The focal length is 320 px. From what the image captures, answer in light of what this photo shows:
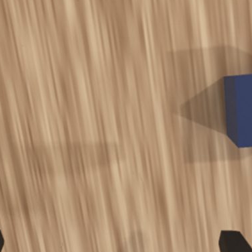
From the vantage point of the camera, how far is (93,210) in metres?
0.190

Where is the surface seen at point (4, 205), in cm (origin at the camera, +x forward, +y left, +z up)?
(19.8, 7.4, -4.9)

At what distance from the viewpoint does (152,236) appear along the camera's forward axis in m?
0.187

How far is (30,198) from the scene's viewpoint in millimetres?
195

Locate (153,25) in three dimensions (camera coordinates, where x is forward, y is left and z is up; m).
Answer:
(0.170, -0.014, 0.053)

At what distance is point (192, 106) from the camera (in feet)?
0.567

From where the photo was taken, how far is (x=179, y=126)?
175 millimetres

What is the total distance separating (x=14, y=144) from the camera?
191 mm

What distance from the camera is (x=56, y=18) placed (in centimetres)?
17.7

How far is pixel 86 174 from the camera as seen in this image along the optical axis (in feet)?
0.615

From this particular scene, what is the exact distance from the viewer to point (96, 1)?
17.2cm
